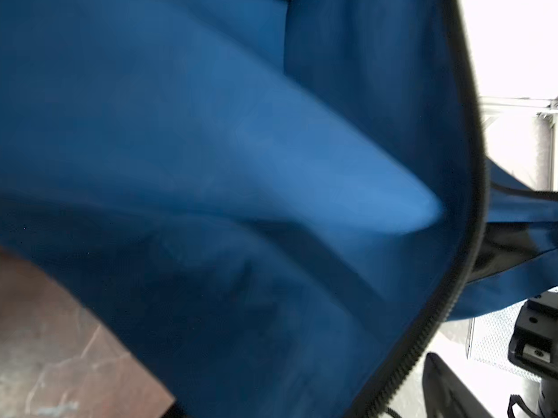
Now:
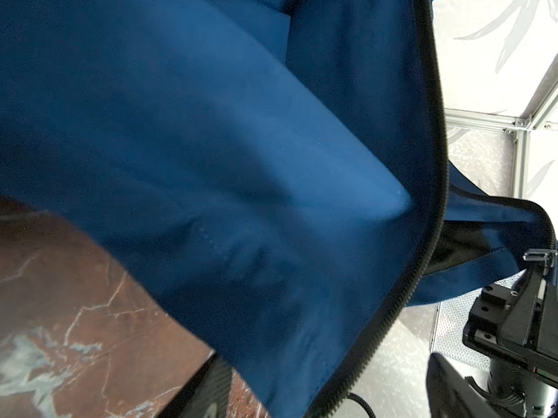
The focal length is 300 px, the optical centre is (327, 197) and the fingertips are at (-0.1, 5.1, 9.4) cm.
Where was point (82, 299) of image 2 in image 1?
[45, 355]
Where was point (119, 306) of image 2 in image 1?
[98, 355]
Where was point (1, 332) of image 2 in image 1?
out of view
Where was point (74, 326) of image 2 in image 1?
[37, 388]
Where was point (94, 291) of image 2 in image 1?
[61, 344]
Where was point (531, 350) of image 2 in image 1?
out of view
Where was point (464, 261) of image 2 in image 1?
[507, 267]
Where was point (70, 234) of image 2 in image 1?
[23, 284]
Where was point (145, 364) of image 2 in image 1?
[138, 414]
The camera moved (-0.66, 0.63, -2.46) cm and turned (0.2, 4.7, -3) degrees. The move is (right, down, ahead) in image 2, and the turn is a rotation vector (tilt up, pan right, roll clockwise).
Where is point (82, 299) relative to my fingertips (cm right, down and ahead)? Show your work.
Same point in image 1: (45, 355)
Lens distortion: small
Without the rotation = (45, 355) rotated by (-0.2, -4.7, 3) degrees = (-15, 353)
Shift in x = -15 − 82 = -97 px
Pixels from centre = -15 − 327 = -342 px
Depth = (focal length × move right − pixels from centre × move ahead) / shift = (300 × (-0.66) − (-342) × (-2.46)) / (-97) = (-198 − 841.32) / (-97) = -1039.32 / (-97) = 10.7 cm
Right of the camera ≈ -8.8 cm
Down from the camera ≈ 3.4 cm
Offset = (right, down, depth) − fingertips = (-8.8, 3.4, 10.7) − (-0.1, 5.1, 9.4) = (-8.7, -1.7, 1.3) cm
Would the fingertips close on that exact spot? no
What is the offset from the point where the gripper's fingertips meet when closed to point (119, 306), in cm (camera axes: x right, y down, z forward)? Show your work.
Same point in image 1: (98, 355)
Lens distortion: small
Without the rotation = (98, 355) rotated by (-0.2, -4.7, 3) degrees = (47, 354)
Shift in x = 47 − 119 = -72 px
Pixels from centre = 47 − 327 = -280 px
Depth = (focal length × move right − pixels from centre × move ahead) / shift = (300 × (-0.66) − (-280) × (-2.46)) / (-72) = (-198 − 688.8) / (-72) = -886.8 / (-72) = 12.3 cm
Right of the camera ≈ -8.5 cm
Down from the camera ≈ 4.2 cm
Offset = (right, down, depth) − fingertips = (-8.5, 4.2, 12.3) − (-0.1, 5.1, 9.4) = (-8.4, -0.9, 2.9) cm
Would the fingertips close on that exact spot? no
